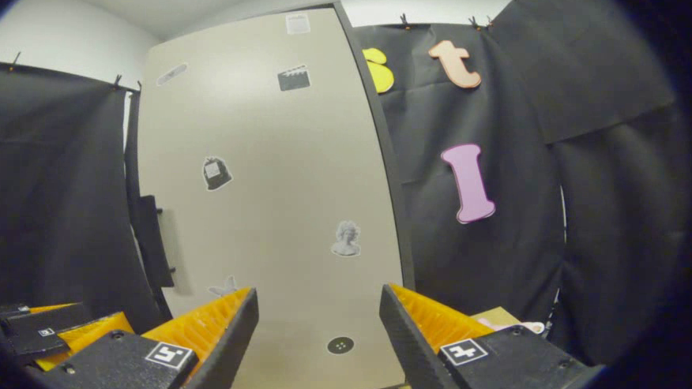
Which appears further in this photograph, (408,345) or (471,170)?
(471,170)

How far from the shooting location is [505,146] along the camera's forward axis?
80.6 cm

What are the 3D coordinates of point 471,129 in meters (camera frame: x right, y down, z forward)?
(0.473, -0.265, 0.832)

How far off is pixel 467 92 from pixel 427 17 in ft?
1.719

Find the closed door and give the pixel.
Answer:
(270, 201)

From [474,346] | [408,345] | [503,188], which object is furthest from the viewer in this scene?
[503,188]

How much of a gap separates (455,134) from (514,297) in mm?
738

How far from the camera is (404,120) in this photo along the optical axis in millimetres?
884

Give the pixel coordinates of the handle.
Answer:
[152,241]

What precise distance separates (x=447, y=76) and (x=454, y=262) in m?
0.798

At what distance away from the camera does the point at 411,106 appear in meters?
0.882

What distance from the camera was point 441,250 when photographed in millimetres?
806

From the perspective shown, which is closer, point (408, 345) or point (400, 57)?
point (408, 345)

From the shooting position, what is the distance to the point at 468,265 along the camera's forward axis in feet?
2.580

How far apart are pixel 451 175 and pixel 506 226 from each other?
30.0cm

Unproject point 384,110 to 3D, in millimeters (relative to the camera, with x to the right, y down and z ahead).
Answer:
(150, -355, 894)

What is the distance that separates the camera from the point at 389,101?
0.894m

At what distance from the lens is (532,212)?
2.512ft

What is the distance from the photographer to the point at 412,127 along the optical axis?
873mm
